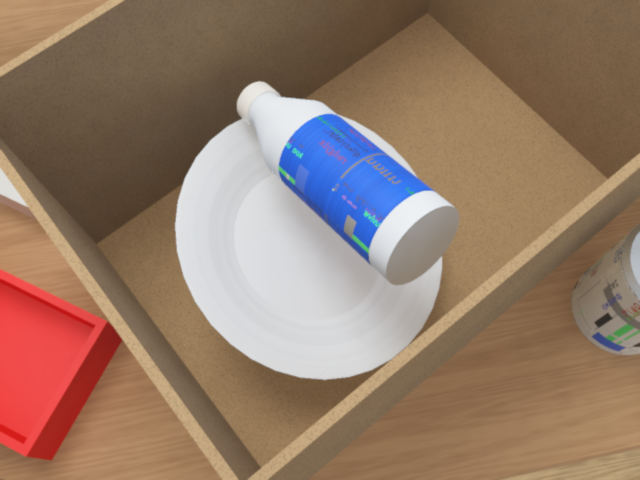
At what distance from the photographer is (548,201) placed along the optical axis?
22.53 inches

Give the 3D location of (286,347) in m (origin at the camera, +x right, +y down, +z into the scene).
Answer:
(-0.023, 0.073, 0.463)

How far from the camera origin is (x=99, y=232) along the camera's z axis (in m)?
0.56

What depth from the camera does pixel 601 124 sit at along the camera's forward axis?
1.778ft

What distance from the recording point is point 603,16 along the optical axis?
471 mm

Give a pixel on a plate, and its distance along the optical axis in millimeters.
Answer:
[287, 269], 490 millimeters

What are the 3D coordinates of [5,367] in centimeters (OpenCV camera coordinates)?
(-24.4, 9.9, 53.0)

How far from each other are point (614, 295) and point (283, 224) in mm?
234

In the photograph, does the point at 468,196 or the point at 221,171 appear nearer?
the point at 221,171

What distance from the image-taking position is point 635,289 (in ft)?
1.43

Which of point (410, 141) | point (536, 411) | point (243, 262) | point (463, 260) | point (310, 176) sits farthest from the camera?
point (410, 141)

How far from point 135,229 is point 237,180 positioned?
0.13m

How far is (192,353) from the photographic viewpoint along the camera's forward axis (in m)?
0.53

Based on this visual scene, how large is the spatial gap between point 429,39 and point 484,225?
0.19 m

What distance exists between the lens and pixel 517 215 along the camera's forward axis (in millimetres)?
568

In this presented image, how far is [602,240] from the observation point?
0.56 m

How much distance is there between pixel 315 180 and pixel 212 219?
0.320 feet

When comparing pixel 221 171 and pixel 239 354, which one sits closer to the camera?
pixel 221 171
